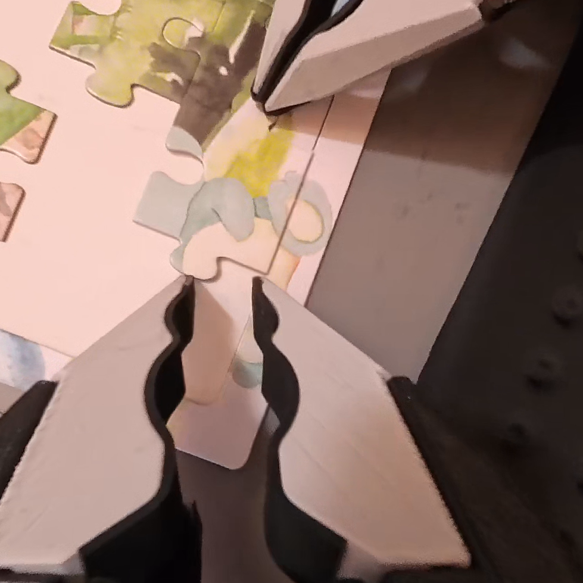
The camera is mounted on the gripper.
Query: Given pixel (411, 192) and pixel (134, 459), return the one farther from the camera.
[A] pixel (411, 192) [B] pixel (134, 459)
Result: [A]
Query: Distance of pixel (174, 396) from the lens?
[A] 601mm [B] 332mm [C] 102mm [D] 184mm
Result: [C]
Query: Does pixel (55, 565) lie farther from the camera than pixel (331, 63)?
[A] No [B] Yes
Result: [A]
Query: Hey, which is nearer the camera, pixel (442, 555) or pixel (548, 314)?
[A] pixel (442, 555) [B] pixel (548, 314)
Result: [A]
